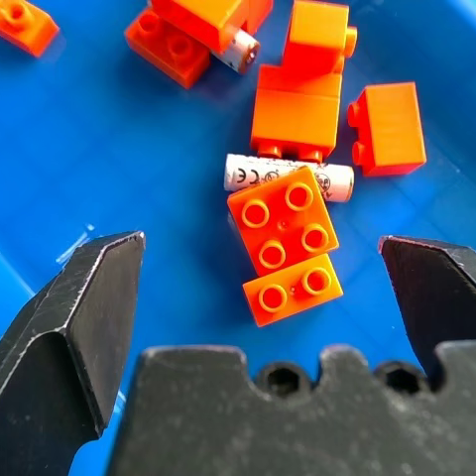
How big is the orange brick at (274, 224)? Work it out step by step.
Actual size ≈ 3.1 cm
Endpoints: (241, 237), (325, 205)
Apparent size = √((325 − 241)² + (237 − 205)²) = 90 px
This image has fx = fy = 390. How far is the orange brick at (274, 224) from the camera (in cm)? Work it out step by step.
Depth = focal length × actual size / apparent size = 390 × 3.1 / 90 = 13.4 cm
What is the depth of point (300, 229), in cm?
13.6
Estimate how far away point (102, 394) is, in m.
0.07
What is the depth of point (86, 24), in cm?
16.4
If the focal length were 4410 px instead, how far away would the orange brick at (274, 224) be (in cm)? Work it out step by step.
Depth = focal length × actual size / apparent size = 4410 × 3.1 / 90 = 151.9 cm
